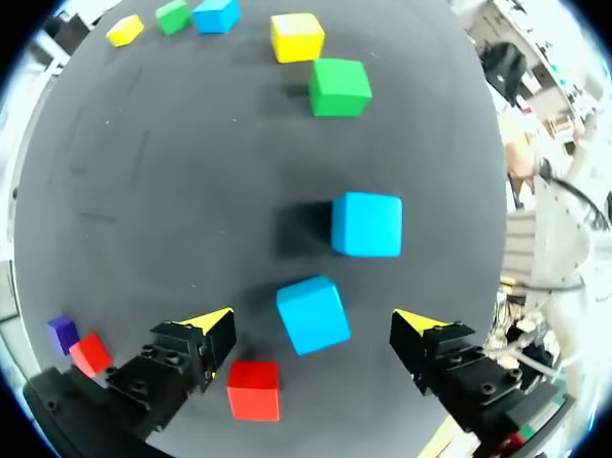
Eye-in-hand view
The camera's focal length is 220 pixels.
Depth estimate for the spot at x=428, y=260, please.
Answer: about 138 millimetres
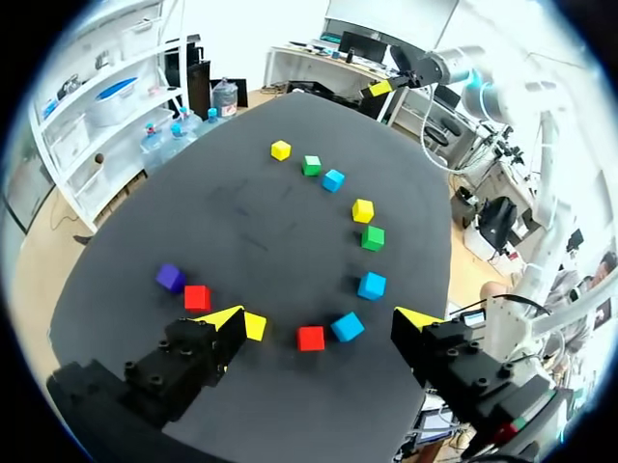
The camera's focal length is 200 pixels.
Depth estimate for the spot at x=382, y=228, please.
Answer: about 389 millimetres
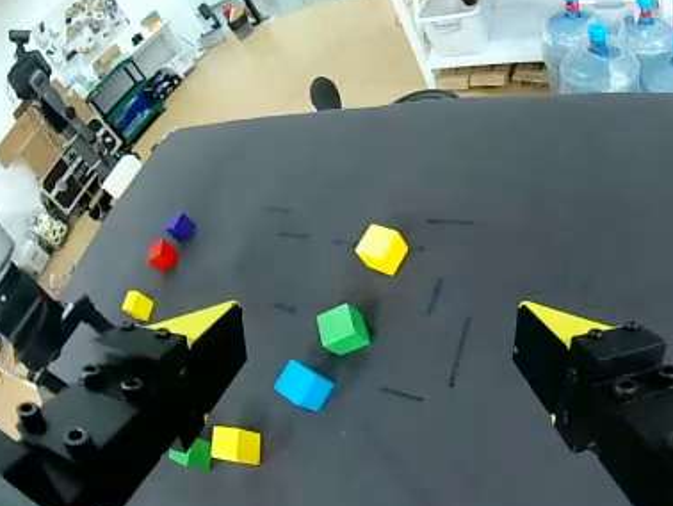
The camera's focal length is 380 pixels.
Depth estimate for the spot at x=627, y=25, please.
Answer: about 727 millimetres
